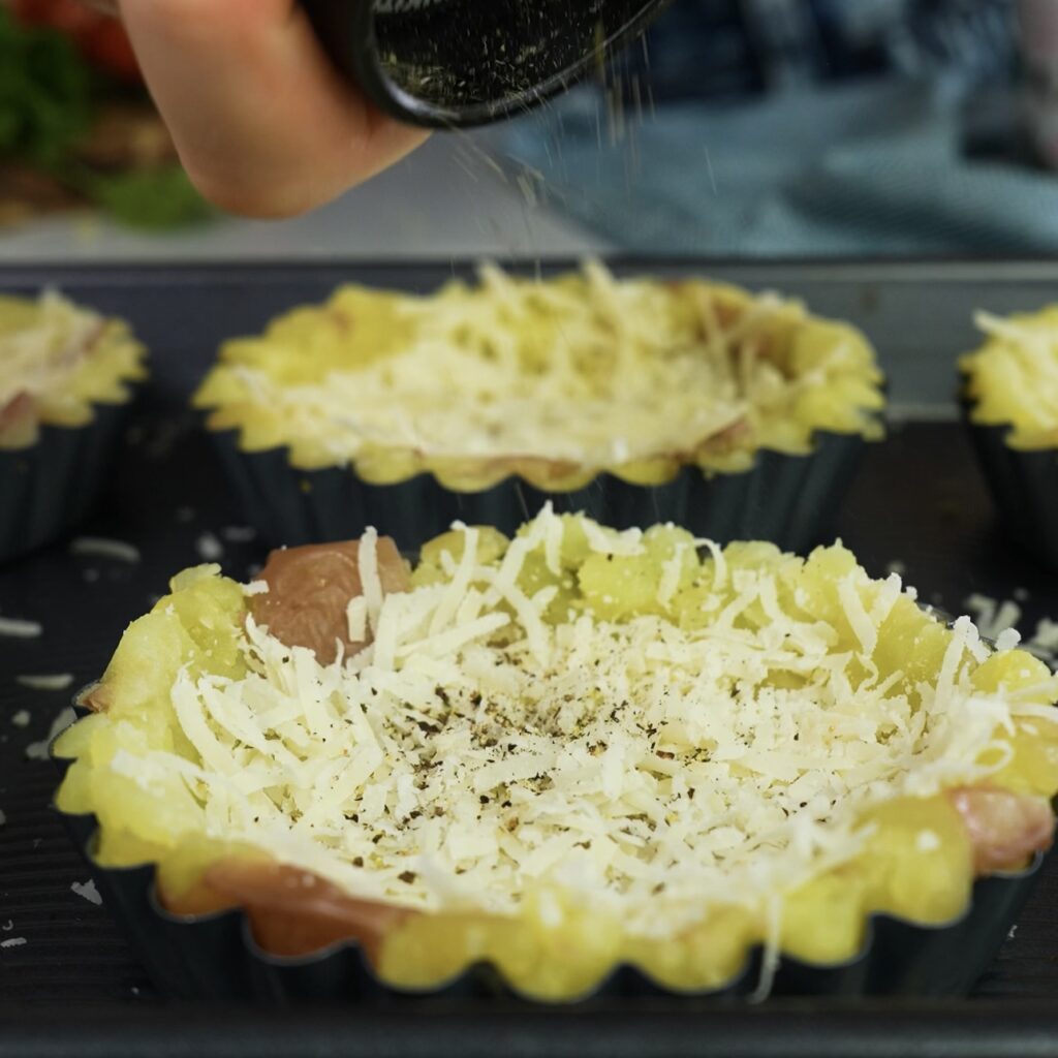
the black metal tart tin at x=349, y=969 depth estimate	246 mm
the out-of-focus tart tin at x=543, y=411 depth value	388 mm
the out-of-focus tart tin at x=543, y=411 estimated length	107 mm
